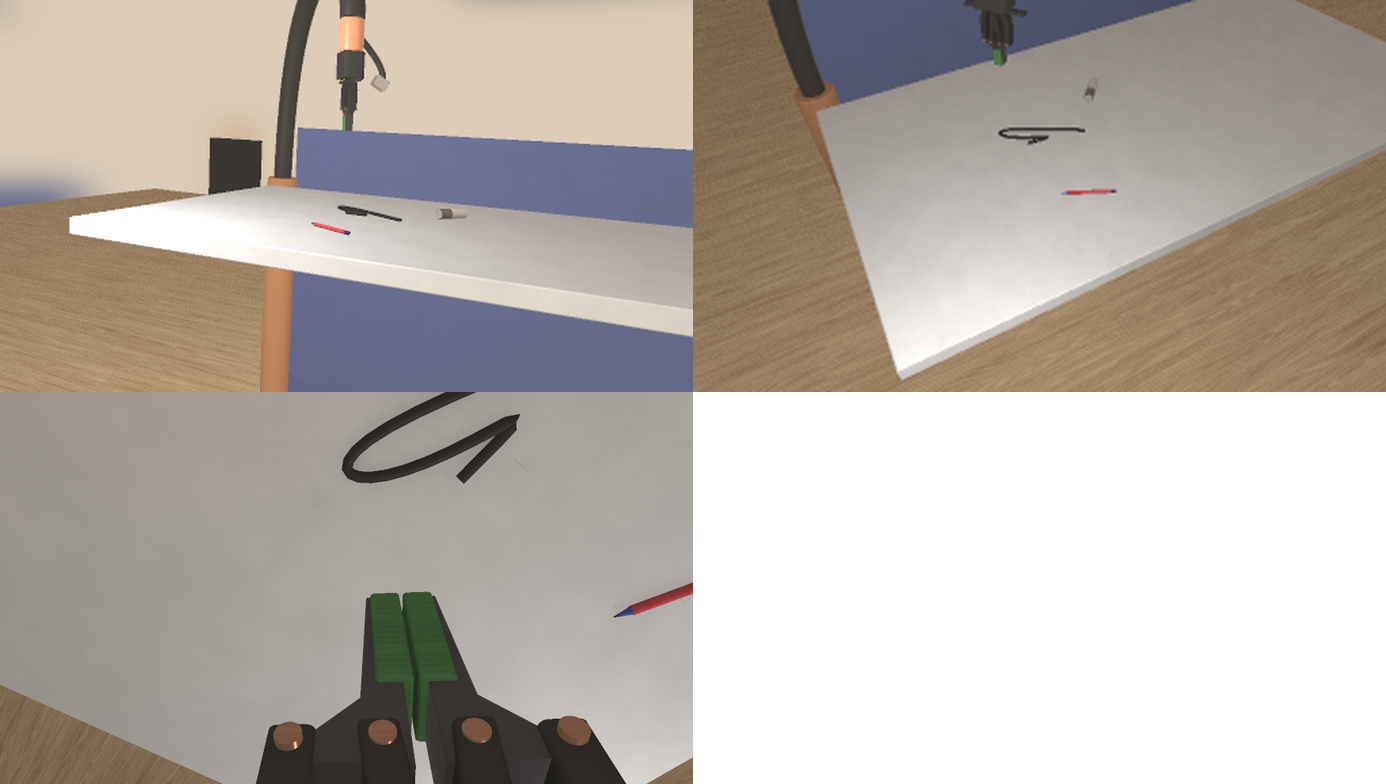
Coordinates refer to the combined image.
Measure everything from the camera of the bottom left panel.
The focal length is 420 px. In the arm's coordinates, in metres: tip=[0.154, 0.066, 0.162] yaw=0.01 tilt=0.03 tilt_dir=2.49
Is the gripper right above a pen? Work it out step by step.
Pen: at (657, 600)
Spot straight below the gripper: (380, 468)
Gap right in the image ~ 0.191 m
Gap up in the image ~ -0.095 m
Image right, in the arm's axes = (cos(yaw), sin(yaw)) = (cos(0.01), sin(0.01)) = (1.000, 0.010)
Image up, in the arm's axes = (-sin(yaw), cos(yaw)) = (-0.010, 1.000)
Move = gap right * image right + gap up * image up = 0.191 * (1.000, 0.010) + (-0.095) * (-0.010, 1.000) = (0.192, -0.093) m
New position = tip + move = (0.154, 0.066) + (0.192, -0.093) = (0.346, -0.027) m
Length of the move = sqrt(0.192**2 + (-0.093)**2) = 0.213 m
Lined up (within 0.02 m)? 0.213 >= 0.02, so no
